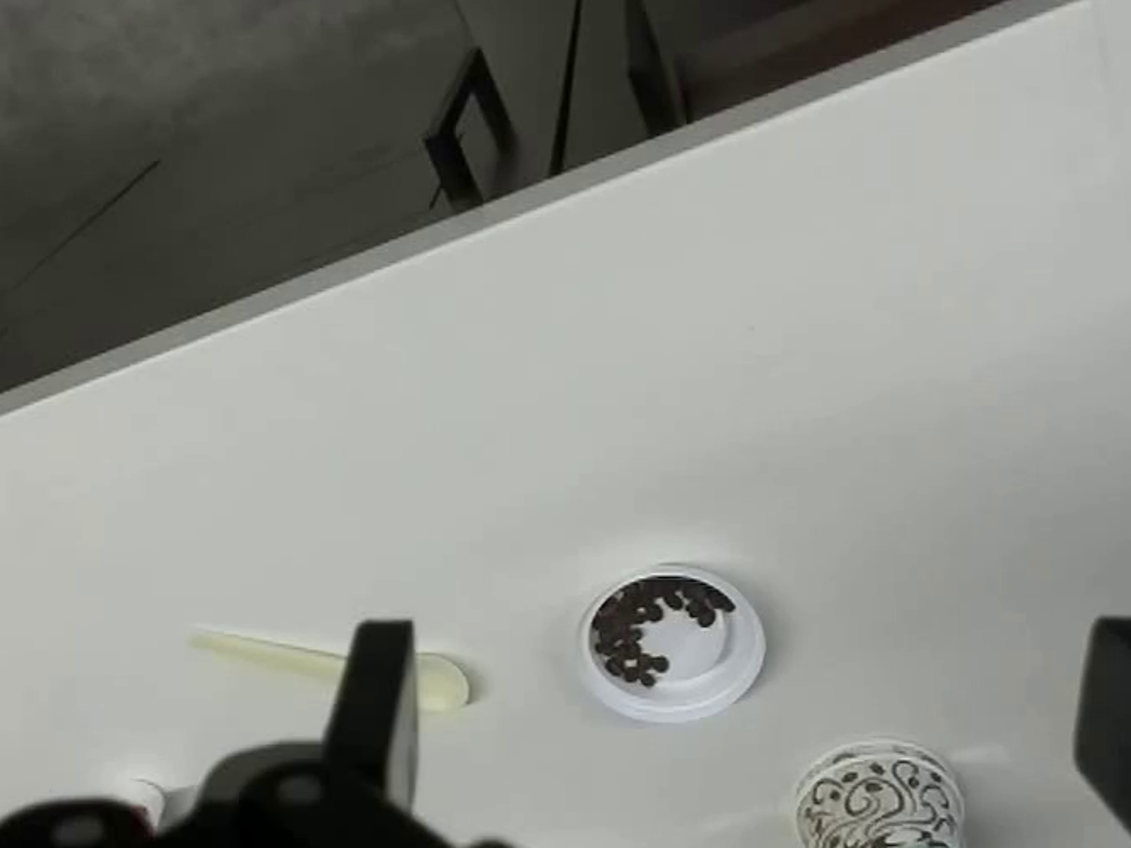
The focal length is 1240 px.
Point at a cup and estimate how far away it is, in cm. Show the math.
Location: (884, 840)
Endpoints: (802, 847), (963, 832)
Apparent size = sqrt((963 - 802)^2 + (847 - 832)^2) = 162 px
Physical size: about 8.3 cm
Depth = focal length * physical size / apparent size = 1240 * 8.3 / 162 = 63.5 cm
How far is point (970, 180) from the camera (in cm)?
50.5
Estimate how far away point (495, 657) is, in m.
0.644
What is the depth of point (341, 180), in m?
1.994
